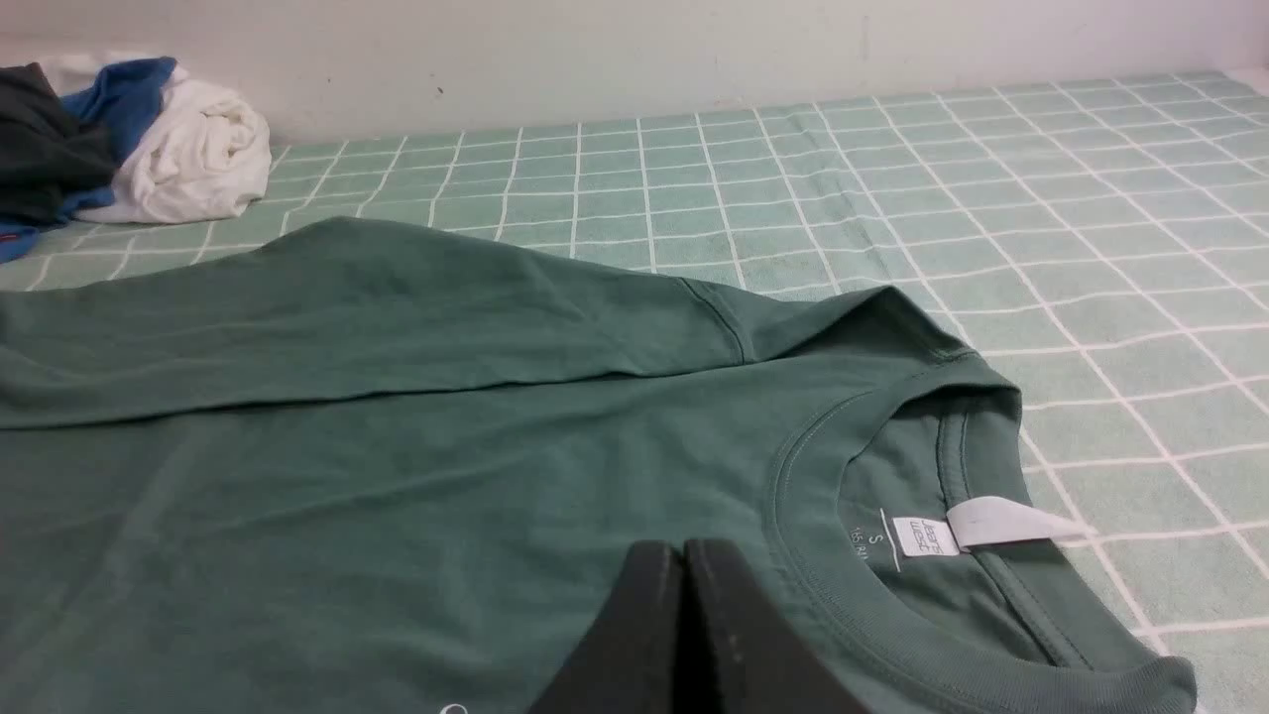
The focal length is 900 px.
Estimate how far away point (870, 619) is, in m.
0.291
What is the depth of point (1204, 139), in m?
0.612
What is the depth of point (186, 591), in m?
0.326
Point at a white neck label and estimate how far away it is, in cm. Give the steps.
Pixel: (926, 536)
Edge pixels: (897, 537), (953, 537)
Span in pixels = 953 - 897 = 56 px
True span ≈ 1.9 cm
Distance = focal length * true span / span in pixels = 900 * 1.9 / 56 = 30.5 cm
